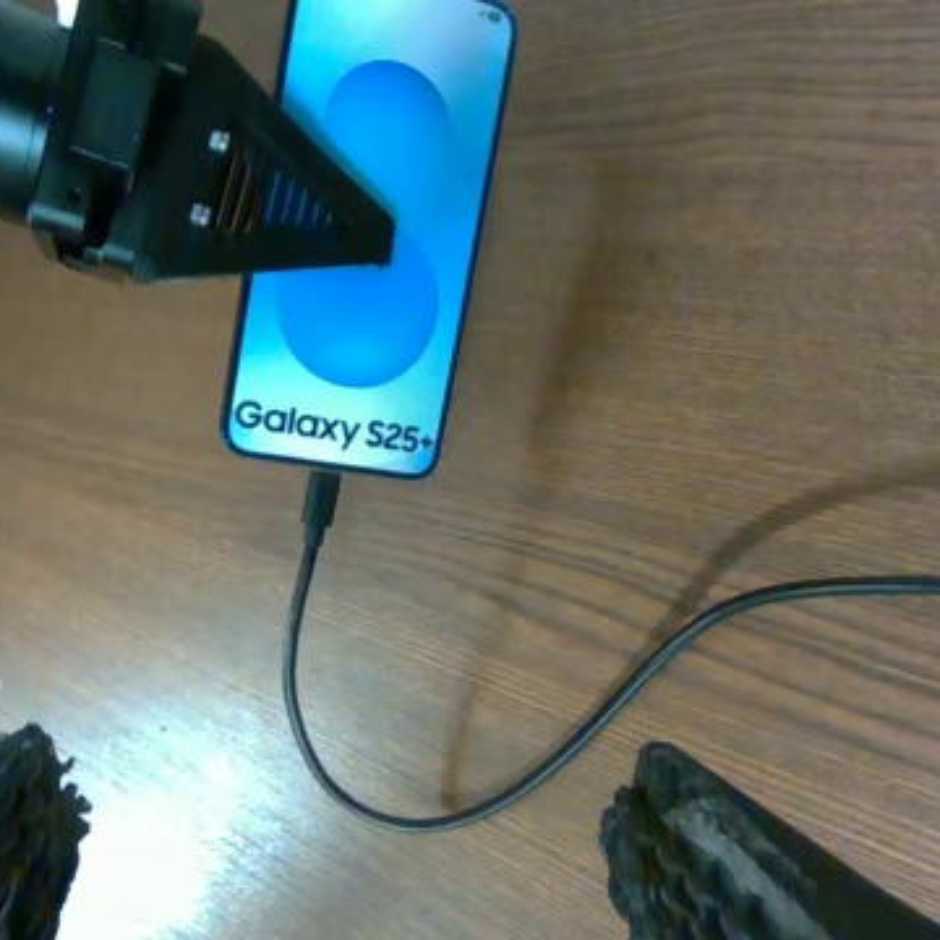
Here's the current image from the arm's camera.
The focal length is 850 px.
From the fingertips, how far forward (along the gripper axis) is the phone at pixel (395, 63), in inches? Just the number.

8.5

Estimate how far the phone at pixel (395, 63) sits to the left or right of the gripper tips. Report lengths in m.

right 0.012

